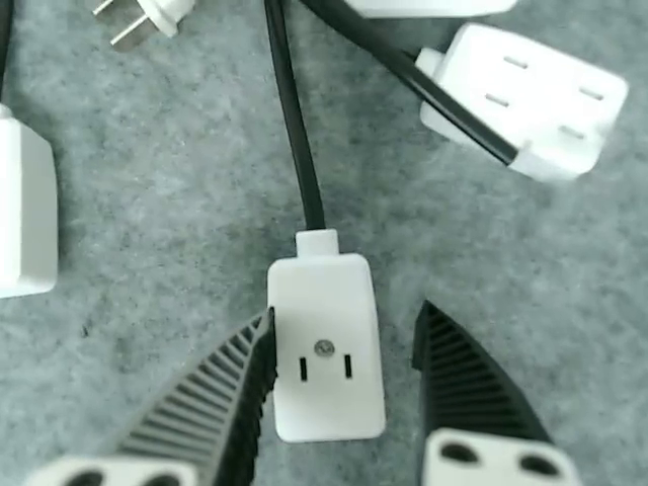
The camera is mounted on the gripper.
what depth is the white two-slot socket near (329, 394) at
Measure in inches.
4.6 in
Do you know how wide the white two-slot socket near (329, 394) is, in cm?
2.7 cm
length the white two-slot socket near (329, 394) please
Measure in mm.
54 mm
